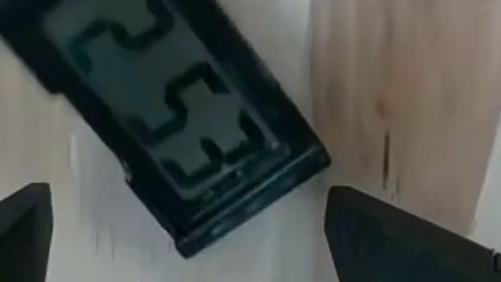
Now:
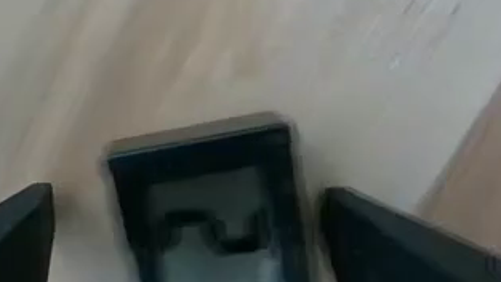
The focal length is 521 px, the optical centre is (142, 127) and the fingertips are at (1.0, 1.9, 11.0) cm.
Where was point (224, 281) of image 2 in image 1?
[161, 75]
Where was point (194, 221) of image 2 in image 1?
[101, 34]
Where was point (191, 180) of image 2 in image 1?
out of view
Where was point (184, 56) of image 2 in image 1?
out of view
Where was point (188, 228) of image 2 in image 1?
[99, 41]
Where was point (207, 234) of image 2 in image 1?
[119, 38]
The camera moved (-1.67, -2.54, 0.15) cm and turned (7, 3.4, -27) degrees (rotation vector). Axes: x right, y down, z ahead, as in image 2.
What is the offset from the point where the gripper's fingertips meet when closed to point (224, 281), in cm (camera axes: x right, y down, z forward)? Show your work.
In image 1: (161, 75)
Lens distortion: small
Without the rotation = (161, 75) rotated by (-7, -3.4, 27) degrees = (138, 144)
Disparity in y = 144 - 281 = -137 px
Pixels from centre = 144 - 127 = 17 px
Depth = (focal length × move down - pixels from centre × move ahead) / disparity = (521 × (-2.54) - 17 × 0.15) / (-137) = (-1323.34 - 2.55) / (-137) = -1325.89 / (-137) = 9.7 cm
Right of the camera = (x - centre x) × depth / focal length = (224 - 142) × 9.7 / 521 = 1.5 cm
Down from the camera = (y - centre y) × depth / focal length = (281 - 127) × 9.7 / 521 = 2.9 cm
Offset = (right, down, depth) - fingertips = (1.5, 2.9, 9.7) - (1.0, 1.9, 11.0) = (0.5, 1.0, -1.3) cm
Between the fingers? yes
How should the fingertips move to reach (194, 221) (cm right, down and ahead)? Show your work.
In image 1: (101, 34)
Lens distortion: small
Without the rotation = (101, 34) rotated by (-7, -3.4, 27) degrees = (103, 81)
Disparity in y = 81 - 221 = -140 px
Pixels from centre = 81 - 127 = -46 px
Depth = (focal length × move down - pixels from centre × move ahead) / disparity = (521 × (-2.54) - (-46) × 0.15) / (-140) = (-1323.34 - (-6.9)) / (-140) = -1316.44 / (-140) = 9.4 cm
Right of the camera = (x - centre x) × depth / focal length = (194 - 142) × 9.4 / 521 = 0.9 cm
Down from the camera = (y - centre y) × depth / focal length = (221 - 127) × 9.4 / 521 = 1.7 cm
Offset = (right, down, depth) - fingertips = (0.9, 1.7, 9.4) - (1.0, 1.9, 11.0) = (-0.1, -0.2, -1.6) cm
Between the fingers? yes
